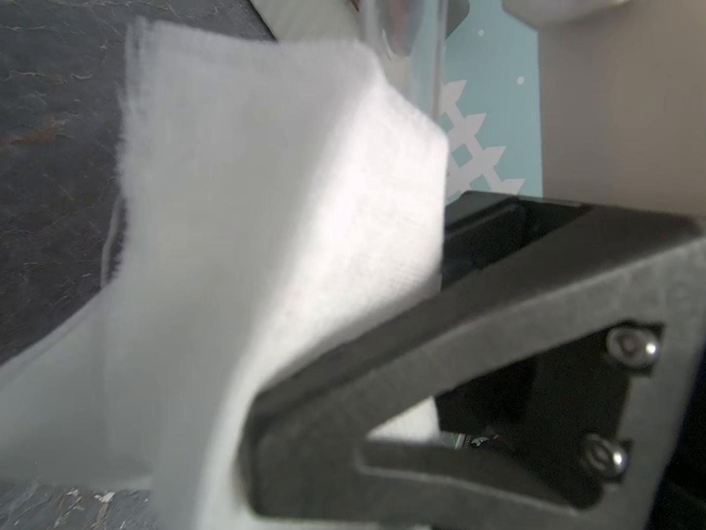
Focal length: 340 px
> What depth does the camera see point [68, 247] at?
About 9.2 in
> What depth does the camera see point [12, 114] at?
About 9.7 in
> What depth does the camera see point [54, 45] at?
About 11.1 in
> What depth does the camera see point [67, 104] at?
About 10.6 in
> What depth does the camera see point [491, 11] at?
About 19.1 in
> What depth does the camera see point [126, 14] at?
About 13.4 in
